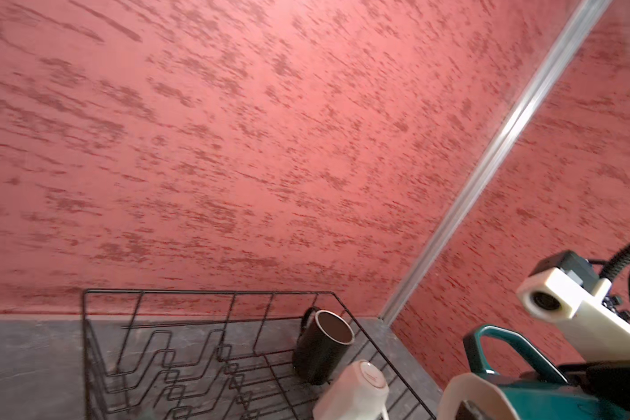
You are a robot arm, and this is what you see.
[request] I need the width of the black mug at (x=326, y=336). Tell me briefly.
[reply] About 8.3 cm.
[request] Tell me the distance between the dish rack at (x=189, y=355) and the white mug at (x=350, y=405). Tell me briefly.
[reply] 26.9 cm
